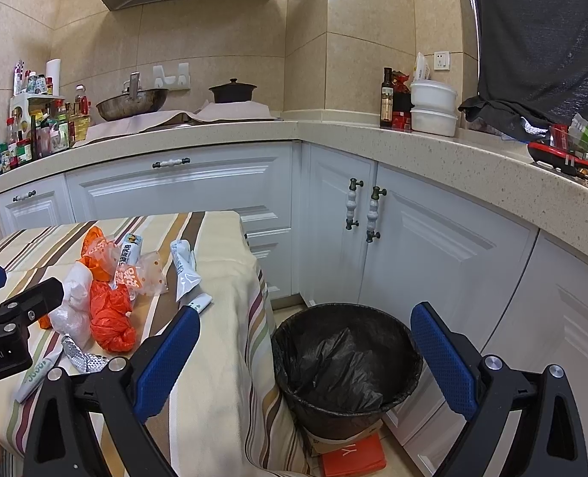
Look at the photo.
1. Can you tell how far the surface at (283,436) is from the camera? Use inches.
Somewhere near 15.0 inches.
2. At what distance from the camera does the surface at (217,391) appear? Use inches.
Close to 7.0 inches.
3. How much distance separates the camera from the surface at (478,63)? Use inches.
Around 26.5 inches.
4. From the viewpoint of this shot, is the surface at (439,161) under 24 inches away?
Yep.
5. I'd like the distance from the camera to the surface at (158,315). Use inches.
The depth is 9.9 inches.
